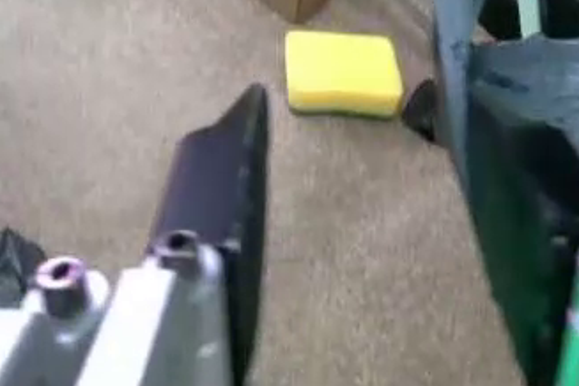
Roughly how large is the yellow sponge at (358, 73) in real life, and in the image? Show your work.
True size ≈ 11.2 cm
Opposite edges: (286, 70), (399, 76)
Size in the image = √((399 − 286)² + (76 − 70)²) = 113 px
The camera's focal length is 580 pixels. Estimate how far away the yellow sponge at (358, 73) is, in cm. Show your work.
Distance from the camera = focal length × true size ÷ size in the image = 580 × 11.2 ÷ 113 = 57.5 cm
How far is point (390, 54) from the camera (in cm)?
58.8
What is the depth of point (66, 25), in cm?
57.8
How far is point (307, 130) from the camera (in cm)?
55.0
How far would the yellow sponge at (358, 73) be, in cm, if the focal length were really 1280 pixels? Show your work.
Distance from the camera = focal length × true size ÷ size in the image = 1280 × 11.2 ÷ 113 = 126.9 cm
